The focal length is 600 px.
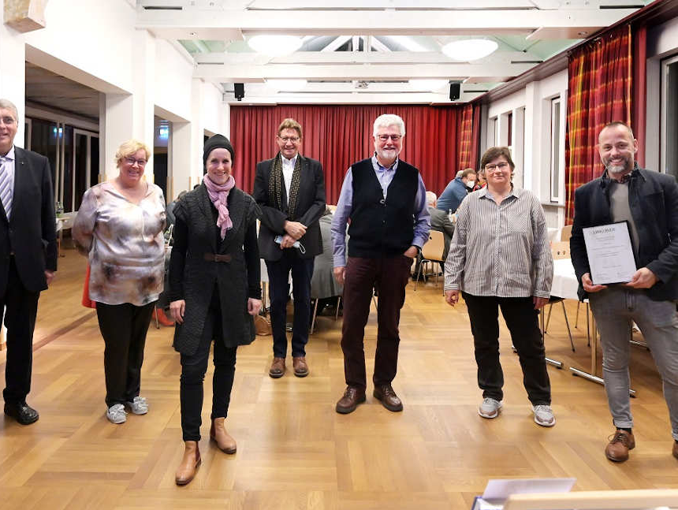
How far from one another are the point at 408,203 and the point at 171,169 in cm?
725

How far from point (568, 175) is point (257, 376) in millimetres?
5510

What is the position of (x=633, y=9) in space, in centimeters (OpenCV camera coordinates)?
(307, -256, 635)

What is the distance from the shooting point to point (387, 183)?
10.9 feet

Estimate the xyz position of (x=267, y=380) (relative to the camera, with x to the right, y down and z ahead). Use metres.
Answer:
(-0.47, 0.82, 3.93)

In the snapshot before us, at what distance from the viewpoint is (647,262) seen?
8.57 ft

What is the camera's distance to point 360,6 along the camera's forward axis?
254 inches

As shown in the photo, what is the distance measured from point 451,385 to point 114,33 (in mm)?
4850

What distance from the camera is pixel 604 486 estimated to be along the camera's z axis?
251 centimetres

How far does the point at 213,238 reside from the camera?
8.14ft

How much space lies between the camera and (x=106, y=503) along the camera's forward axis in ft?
7.57

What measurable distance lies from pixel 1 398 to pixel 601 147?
3459 millimetres

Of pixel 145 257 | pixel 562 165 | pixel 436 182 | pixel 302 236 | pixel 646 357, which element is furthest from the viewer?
pixel 436 182

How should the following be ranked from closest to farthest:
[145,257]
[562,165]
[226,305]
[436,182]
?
1. [226,305]
2. [145,257]
3. [562,165]
4. [436,182]

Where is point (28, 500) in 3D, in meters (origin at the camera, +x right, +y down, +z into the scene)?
(-1.20, 0.95, 2.31)

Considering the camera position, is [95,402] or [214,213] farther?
[95,402]

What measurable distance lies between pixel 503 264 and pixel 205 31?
4940 mm

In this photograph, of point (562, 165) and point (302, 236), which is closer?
point (302, 236)

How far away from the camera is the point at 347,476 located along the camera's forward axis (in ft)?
8.48

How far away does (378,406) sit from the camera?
3485 mm

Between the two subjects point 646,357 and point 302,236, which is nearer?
point 302,236

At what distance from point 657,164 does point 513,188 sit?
3.96 meters

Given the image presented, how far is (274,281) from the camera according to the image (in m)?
4.01
